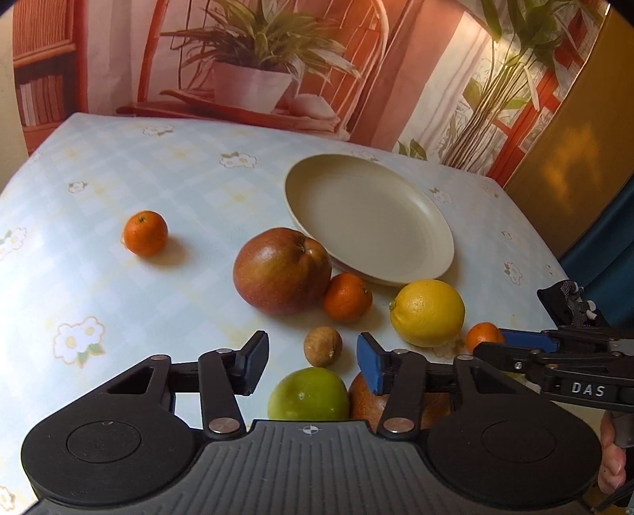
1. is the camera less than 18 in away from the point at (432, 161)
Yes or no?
no
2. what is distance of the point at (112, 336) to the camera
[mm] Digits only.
175
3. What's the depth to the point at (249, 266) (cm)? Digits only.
19.2
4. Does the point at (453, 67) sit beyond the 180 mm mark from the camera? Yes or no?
yes
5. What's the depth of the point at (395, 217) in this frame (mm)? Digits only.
340
